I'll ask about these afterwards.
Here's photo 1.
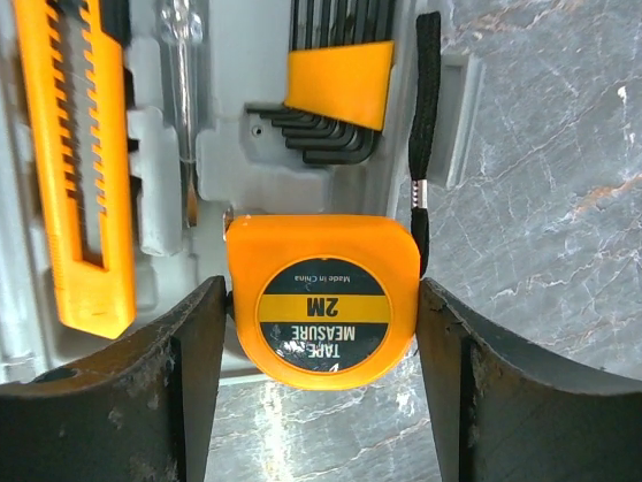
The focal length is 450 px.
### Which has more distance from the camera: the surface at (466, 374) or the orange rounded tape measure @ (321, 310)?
orange rounded tape measure @ (321, 310)

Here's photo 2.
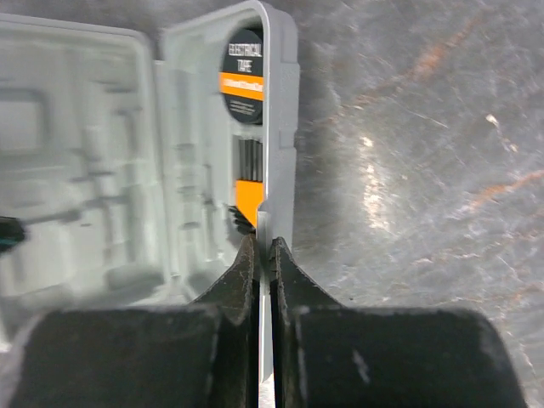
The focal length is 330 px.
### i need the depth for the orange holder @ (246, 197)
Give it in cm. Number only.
17.9

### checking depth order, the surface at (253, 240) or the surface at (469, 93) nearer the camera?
surface at (253, 240)

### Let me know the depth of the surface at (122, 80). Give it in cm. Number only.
22.5

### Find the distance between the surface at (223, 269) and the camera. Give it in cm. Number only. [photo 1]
16.2

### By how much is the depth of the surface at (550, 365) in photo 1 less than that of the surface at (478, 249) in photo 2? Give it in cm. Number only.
16.5

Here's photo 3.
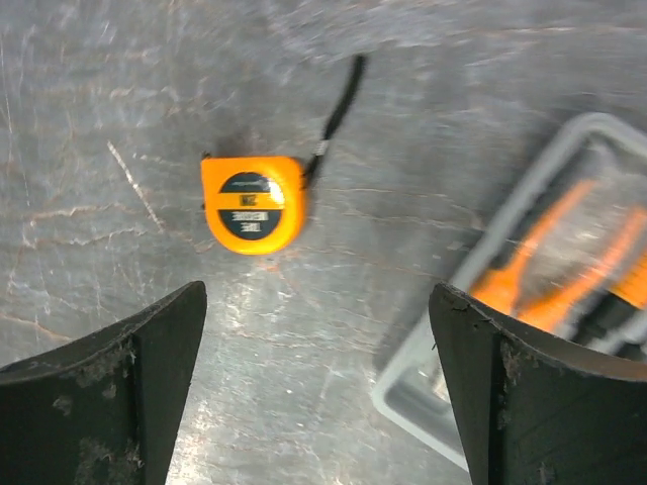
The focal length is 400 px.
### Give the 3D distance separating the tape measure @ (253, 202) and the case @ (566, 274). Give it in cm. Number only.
17.3

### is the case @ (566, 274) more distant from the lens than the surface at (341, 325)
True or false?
False.

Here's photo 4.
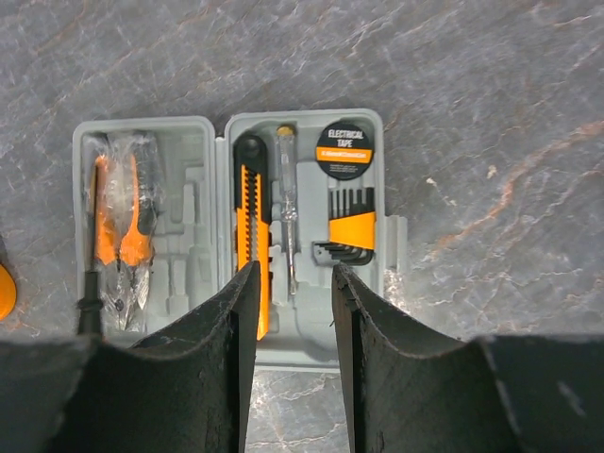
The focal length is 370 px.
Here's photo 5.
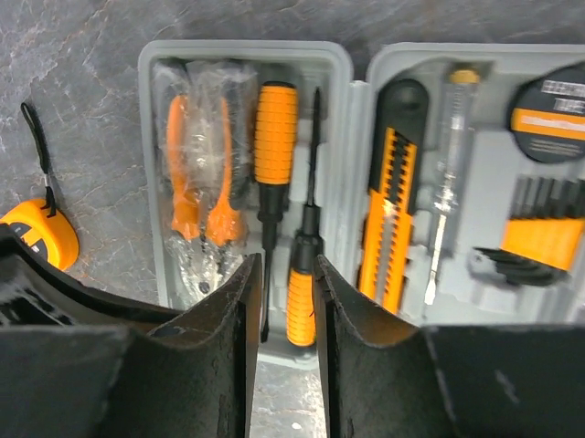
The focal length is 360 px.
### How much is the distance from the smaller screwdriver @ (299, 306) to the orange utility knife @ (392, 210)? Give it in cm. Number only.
8.4

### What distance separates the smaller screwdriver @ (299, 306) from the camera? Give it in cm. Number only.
22.6

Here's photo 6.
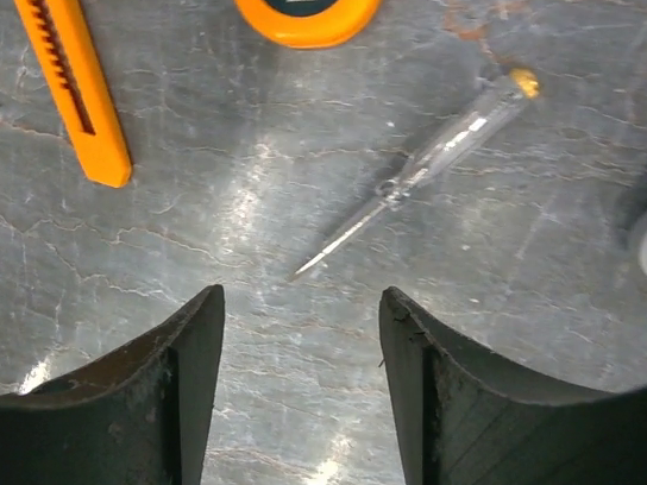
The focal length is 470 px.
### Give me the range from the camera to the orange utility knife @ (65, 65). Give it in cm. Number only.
20.6

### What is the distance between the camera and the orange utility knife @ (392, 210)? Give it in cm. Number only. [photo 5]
19.8

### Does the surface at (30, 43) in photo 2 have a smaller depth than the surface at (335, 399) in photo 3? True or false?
True.

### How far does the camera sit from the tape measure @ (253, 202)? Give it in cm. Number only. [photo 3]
23.0

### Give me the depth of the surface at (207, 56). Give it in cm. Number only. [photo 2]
20.5

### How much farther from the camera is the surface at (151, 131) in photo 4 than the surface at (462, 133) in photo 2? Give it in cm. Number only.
7.7

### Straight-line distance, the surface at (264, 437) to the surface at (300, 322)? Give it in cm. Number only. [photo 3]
9.3

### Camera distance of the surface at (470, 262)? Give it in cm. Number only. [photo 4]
29.7

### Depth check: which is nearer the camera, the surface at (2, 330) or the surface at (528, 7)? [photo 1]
surface at (2, 330)

